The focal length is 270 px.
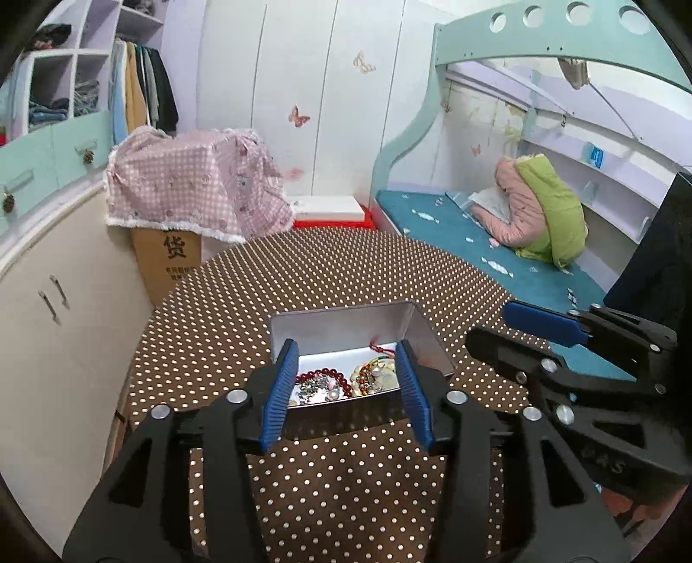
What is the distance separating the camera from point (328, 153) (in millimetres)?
1491

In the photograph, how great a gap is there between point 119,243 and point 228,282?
0.85 meters

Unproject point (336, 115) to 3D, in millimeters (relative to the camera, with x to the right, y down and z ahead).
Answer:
(-58, -964, 1349)

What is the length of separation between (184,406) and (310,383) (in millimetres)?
133

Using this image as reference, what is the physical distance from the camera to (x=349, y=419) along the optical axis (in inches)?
7.57

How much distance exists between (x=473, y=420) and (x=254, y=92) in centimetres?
165.4

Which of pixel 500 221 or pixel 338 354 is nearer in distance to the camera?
pixel 338 354

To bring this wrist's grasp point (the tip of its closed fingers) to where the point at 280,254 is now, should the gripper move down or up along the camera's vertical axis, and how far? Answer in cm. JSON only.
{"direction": "up", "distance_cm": 7.7}

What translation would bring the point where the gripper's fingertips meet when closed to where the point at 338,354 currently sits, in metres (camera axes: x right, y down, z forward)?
(-0.008, 0.047, 0.150)

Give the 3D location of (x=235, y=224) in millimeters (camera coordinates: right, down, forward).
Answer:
(-382, -187, 846)

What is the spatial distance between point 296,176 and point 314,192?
15.8 centimetres

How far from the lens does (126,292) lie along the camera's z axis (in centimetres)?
84.2

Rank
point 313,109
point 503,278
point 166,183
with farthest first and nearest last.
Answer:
point 313,109
point 503,278
point 166,183

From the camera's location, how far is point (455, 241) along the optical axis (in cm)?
120.1

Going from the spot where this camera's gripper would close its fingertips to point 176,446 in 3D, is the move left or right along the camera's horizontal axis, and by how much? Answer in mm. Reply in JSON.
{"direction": "left", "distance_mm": 51}

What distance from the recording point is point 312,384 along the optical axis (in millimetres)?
245

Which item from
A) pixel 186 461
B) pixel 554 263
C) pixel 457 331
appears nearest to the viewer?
pixel 186 461

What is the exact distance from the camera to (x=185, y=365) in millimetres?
244

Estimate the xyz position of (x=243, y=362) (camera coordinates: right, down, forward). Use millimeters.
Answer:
(-111, 89, 261)

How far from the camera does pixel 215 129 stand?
120.3 cm

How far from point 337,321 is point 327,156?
148.2cm

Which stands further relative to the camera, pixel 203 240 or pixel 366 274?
pixel 203 240

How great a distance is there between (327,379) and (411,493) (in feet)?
0.46

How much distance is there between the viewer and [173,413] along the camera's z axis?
0.07 meters

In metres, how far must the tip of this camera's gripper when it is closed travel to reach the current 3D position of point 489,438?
0.09

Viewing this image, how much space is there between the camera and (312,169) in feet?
5.03
